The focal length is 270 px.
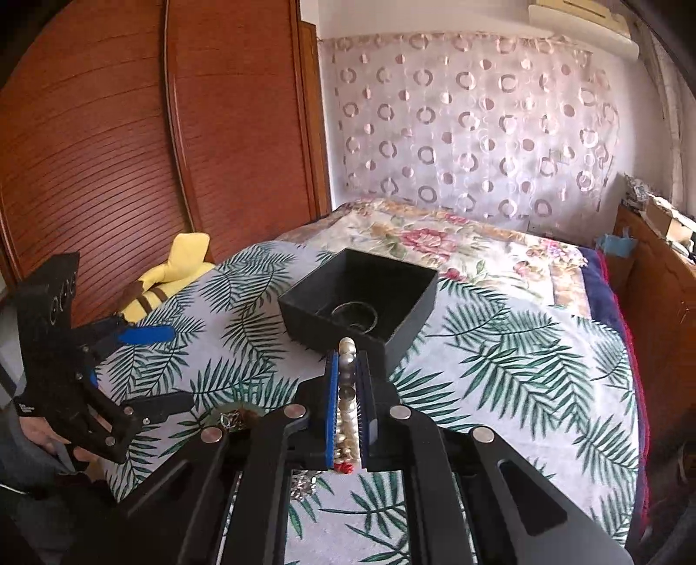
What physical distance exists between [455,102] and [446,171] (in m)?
0.56

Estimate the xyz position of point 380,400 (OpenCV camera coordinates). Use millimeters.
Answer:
(12, 38, 88)

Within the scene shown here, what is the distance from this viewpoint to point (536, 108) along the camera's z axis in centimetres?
114.2

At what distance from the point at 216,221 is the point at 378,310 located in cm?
88.2

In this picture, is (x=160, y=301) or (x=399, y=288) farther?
(x=160, y=301)

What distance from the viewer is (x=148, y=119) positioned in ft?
1.85

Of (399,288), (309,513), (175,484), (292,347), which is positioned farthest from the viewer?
(399,288)

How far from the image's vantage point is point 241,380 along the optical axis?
254mm

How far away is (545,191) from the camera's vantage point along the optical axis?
56.58 inches

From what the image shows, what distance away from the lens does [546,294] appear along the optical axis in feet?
2.44

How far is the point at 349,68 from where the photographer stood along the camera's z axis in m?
1.62

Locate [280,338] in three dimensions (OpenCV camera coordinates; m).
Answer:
(-0.078, 0.053, 0.304)

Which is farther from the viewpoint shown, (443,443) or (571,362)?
(571,362)

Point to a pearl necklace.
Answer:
(346, 378)

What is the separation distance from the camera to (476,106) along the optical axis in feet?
4.54

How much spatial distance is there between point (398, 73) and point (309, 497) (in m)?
2.30

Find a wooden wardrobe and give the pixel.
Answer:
(130, 152)

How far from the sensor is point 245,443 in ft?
0.23

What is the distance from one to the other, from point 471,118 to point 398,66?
0.69 m
